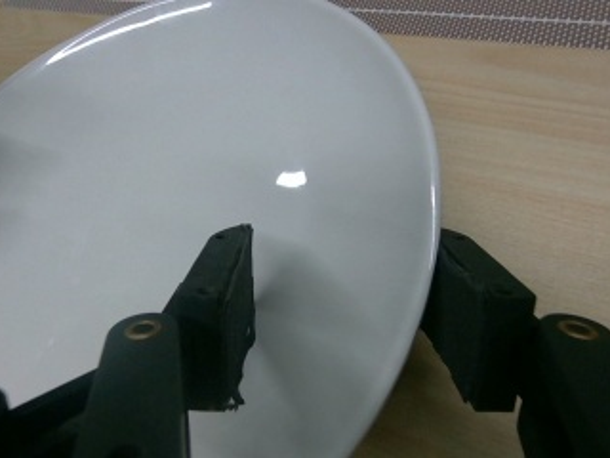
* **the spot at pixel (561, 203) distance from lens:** 12.5 cm
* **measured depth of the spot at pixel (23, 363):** 13.3 cm
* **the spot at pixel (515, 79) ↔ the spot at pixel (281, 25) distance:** 8.6 cm
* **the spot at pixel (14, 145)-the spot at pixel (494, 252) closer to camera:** the spot at pixel (494, 252)
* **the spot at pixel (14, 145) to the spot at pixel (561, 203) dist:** 21.1 cm
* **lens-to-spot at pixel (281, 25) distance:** 14.7 cm
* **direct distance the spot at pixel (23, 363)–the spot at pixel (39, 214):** 6.2 cm
